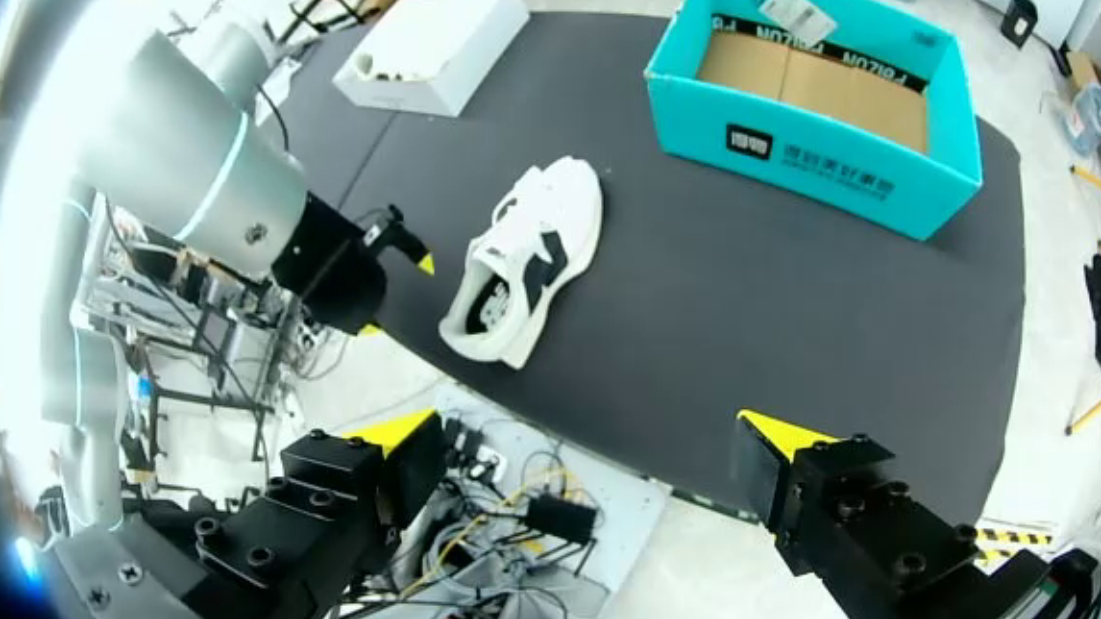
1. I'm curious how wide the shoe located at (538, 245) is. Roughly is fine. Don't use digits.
five inches
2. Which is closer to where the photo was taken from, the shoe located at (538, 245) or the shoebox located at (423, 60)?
the shoe
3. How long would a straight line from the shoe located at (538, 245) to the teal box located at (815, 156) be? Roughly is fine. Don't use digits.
thirteen inches
